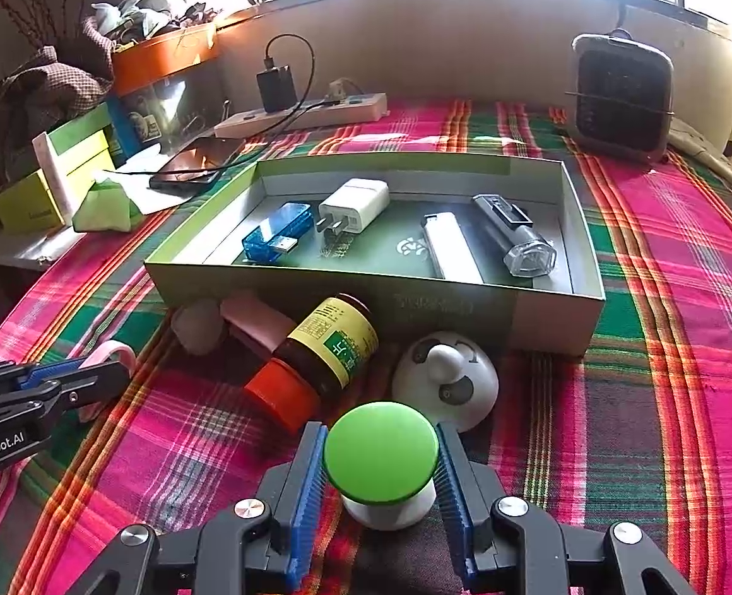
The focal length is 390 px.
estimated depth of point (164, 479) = 5.5 in
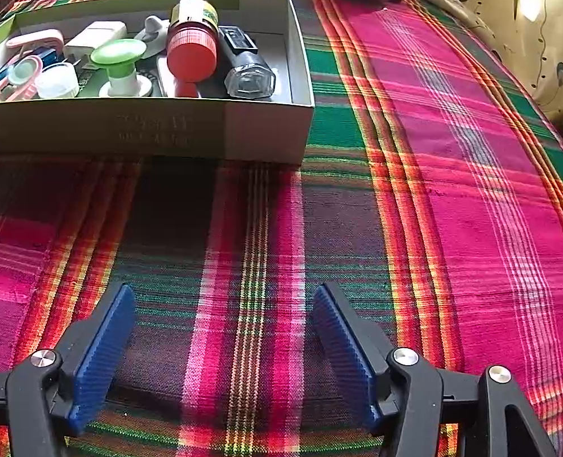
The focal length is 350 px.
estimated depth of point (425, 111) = 8.4 in
